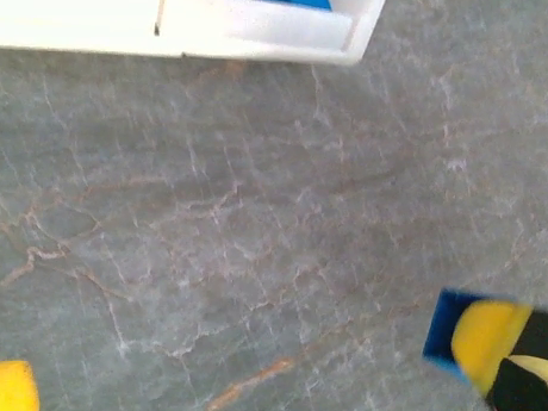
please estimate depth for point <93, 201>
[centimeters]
20.5 cm
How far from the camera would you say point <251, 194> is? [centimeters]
25.5 cm
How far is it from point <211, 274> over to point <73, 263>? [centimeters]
6.5 cm
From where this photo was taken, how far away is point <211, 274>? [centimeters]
23.0 cm
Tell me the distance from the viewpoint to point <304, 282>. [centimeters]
26.2 cm
